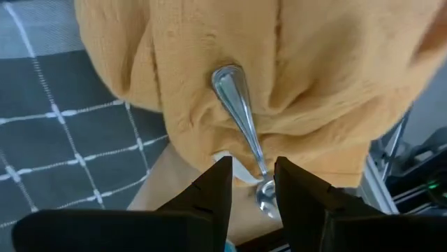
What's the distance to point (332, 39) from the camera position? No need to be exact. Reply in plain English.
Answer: From where the picture was taken, point (332, 39) is about 0.12 meters away.
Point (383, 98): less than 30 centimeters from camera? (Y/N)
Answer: Y
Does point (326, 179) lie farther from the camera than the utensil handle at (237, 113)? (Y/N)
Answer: Y
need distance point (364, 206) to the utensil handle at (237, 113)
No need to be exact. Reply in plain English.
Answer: The real-world distance between point (364, 206) and the utensil handle at (237, 113) is approximately 0.10 meters.
